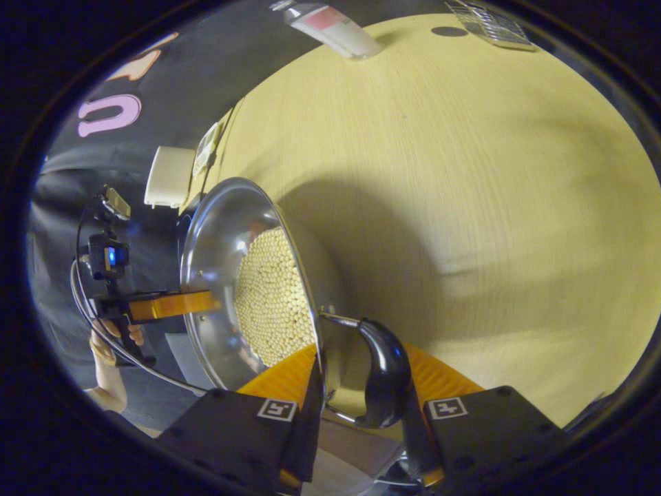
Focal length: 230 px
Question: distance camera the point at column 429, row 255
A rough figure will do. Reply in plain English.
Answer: 7 inches or so.

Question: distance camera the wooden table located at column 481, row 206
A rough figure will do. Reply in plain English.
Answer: 5 inches or so.

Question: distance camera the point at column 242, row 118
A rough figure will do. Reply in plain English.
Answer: 16 inches or so.

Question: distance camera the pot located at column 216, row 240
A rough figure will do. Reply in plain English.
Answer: 10 inches or so.

